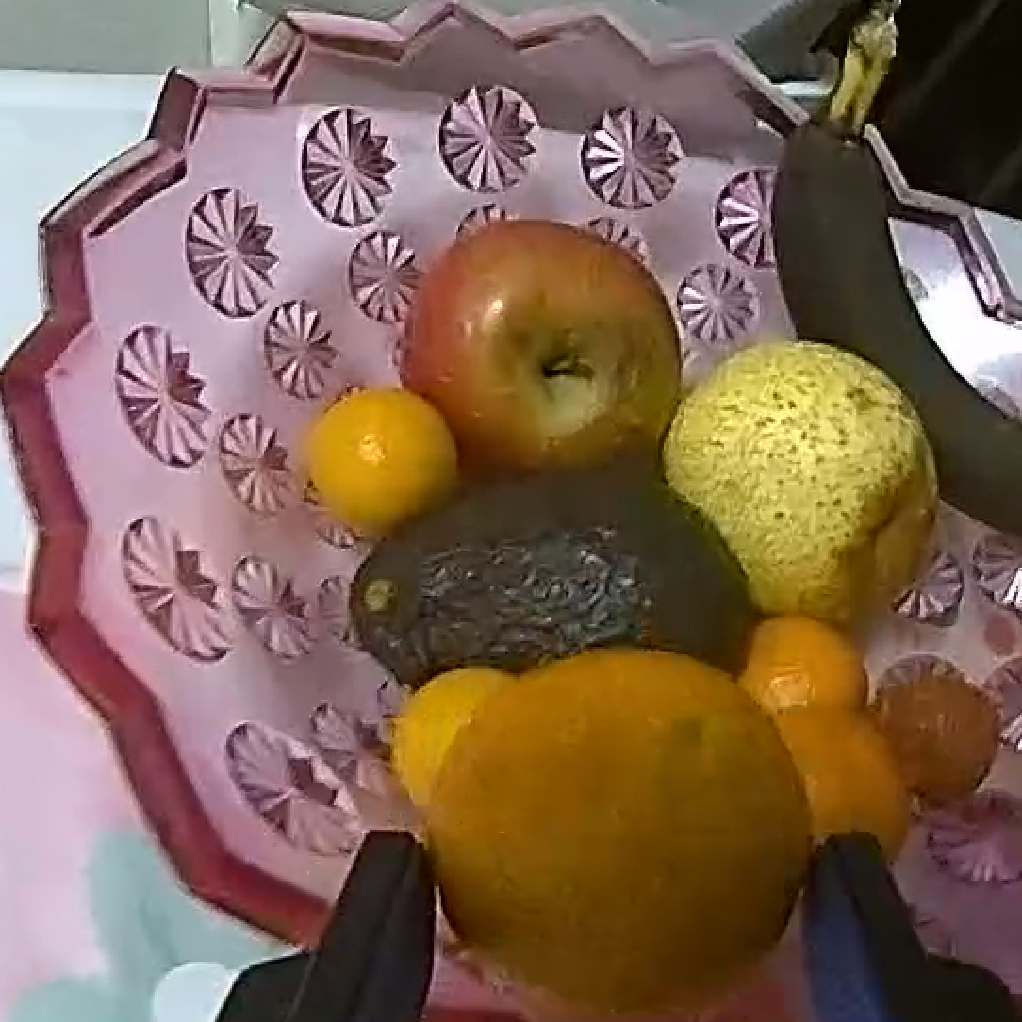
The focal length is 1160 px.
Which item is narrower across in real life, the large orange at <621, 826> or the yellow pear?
the large orange

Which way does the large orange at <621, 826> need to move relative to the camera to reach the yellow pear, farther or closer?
farther

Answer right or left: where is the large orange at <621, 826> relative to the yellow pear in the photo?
left

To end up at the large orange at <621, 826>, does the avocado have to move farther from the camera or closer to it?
closer

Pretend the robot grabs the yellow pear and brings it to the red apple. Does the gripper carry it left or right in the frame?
left

